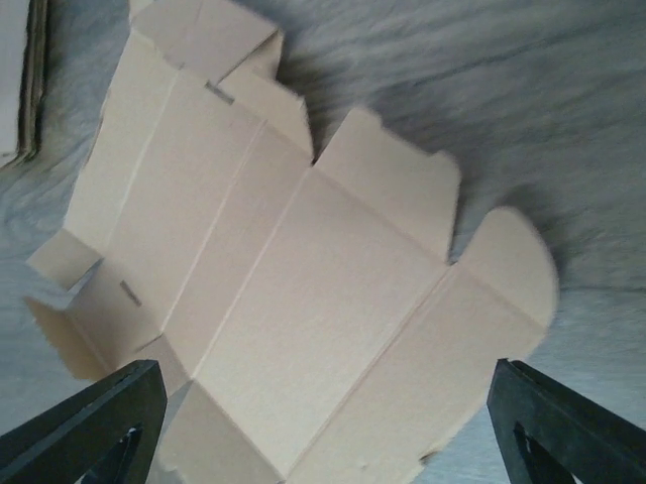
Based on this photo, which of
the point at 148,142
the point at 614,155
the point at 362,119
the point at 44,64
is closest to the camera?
the point at 614,155

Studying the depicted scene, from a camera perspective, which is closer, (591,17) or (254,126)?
(591,17)

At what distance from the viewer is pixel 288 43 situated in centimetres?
23.5

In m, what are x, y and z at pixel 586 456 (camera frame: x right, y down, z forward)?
(0.041, 0.033, 0.061)

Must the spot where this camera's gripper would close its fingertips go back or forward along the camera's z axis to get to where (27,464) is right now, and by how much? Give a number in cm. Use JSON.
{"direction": "back", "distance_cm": 4.2}

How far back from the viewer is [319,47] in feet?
0.73

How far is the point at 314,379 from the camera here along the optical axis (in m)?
0.23

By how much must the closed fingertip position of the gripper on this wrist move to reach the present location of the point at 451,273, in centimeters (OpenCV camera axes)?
(6.1, -1.9, 9.3)

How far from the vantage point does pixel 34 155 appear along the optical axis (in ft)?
1.32

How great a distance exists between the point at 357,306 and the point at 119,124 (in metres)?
0.26

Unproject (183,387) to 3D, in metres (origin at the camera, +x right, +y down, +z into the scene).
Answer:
(-0.102, 0.108, 0.290)

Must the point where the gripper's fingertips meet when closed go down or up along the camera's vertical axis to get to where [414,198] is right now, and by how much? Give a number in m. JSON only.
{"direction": "up", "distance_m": 0.056}

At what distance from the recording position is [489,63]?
0.18m

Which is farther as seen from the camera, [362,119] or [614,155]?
[362,119]

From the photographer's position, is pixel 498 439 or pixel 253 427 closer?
pixel 498 439

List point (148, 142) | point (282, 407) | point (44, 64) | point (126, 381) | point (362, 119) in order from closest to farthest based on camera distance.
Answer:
point (126, 381), point (362, 119), point (282, 407), point (148, 142), point (44, 64)

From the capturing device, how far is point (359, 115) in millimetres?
211

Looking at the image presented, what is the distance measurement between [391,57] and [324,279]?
0.12 meters

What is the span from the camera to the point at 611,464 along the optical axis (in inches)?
2.21

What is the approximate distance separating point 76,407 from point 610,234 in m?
0.18

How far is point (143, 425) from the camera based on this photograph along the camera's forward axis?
84mm

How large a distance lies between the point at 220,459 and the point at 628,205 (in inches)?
10.90

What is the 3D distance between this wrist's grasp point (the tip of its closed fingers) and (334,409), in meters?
0.14

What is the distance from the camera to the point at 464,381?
0.610 feet

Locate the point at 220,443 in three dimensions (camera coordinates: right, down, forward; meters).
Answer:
(-0.069, 0.139, 0.270)

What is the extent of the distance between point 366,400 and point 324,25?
0.21 m

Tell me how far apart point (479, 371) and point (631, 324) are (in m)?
0.06
